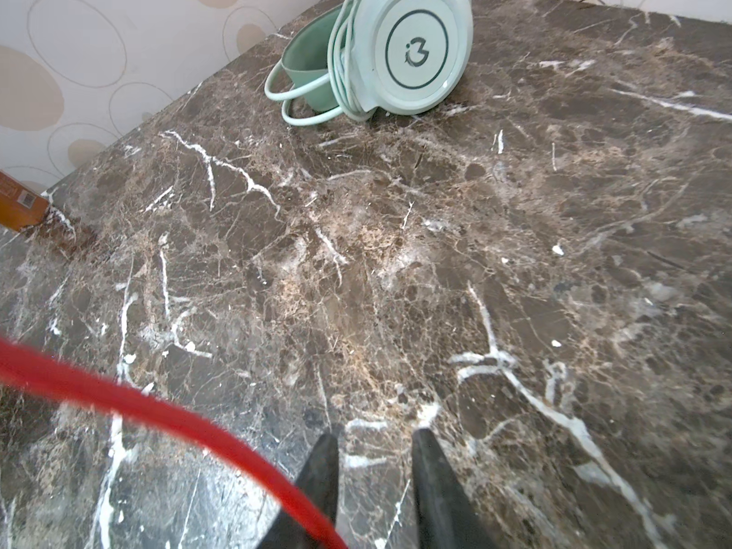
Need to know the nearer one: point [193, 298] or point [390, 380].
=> Going with point [390, 380].
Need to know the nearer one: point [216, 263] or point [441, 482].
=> Going with point [441, 482].
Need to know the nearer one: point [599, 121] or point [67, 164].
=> Going with point [599, 121].
